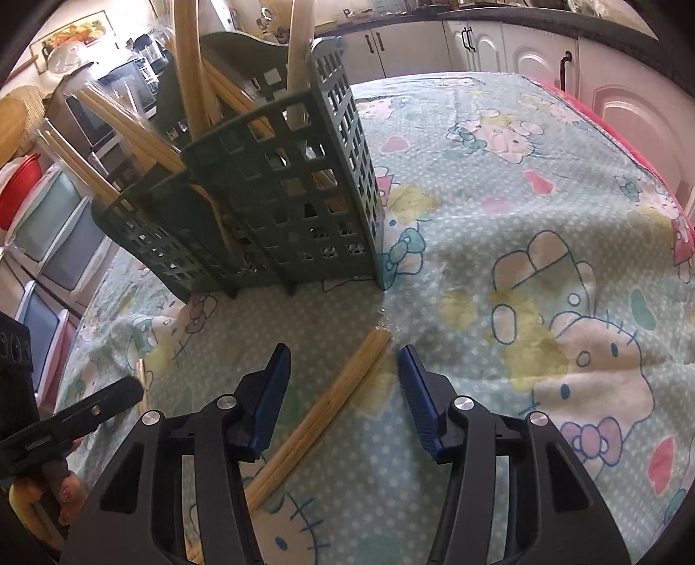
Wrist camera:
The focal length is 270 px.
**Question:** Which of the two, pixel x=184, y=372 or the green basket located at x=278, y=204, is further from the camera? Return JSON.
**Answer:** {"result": "pixel x=184, y=372"}

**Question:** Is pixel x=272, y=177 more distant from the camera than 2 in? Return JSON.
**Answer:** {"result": true}

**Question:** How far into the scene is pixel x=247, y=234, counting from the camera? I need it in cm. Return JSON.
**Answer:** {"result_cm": 12.9}

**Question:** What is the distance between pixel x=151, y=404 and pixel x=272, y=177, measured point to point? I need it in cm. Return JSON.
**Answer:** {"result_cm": 18.2}

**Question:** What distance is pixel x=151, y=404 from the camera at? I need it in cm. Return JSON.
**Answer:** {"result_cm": 14.6}

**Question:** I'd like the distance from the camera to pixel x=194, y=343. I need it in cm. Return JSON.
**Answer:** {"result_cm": 16.5}

